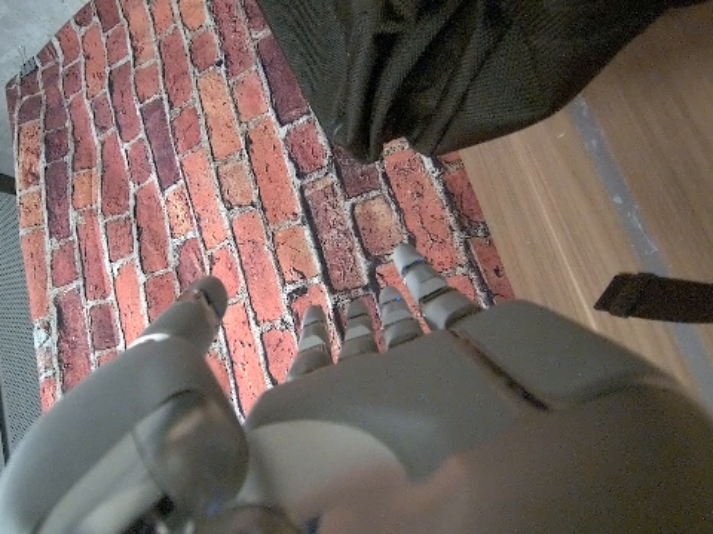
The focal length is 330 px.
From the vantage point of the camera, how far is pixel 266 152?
0.57 meters

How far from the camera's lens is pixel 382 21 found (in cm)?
16.8

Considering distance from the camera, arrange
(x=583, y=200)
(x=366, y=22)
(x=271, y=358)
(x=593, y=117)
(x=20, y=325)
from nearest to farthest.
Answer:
(x=366, y=22), (x=593, y=117), (x=583, y=200), (x=271, y=358), (x=20, y=325)

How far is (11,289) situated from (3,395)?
0.38m

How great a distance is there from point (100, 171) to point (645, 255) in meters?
0.85

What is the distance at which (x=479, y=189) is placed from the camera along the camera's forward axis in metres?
0.49

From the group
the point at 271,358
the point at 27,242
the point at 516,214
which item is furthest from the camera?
the point at 27,242

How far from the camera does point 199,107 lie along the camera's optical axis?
614mm

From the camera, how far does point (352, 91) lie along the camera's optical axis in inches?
7.96

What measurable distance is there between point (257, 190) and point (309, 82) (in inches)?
13.47

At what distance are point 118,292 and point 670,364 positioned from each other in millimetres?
734

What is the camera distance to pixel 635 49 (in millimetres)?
201

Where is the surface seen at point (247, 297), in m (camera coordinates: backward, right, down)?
(-0.534, -0.186, 0.047)

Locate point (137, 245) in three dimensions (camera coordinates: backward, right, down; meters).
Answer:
(-0.587, -0.429, -0.039)

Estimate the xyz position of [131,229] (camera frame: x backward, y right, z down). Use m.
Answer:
(-0.597, -0.449, -0.070)

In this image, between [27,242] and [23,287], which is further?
[23,287]

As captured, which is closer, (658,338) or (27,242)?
(658,338)

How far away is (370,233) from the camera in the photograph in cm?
52.1

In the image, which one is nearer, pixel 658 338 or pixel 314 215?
pixel 658 338

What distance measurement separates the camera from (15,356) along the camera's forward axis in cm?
102.7

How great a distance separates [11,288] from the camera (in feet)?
3.58

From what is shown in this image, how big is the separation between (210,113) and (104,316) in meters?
0.42

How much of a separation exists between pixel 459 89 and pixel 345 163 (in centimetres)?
39.1
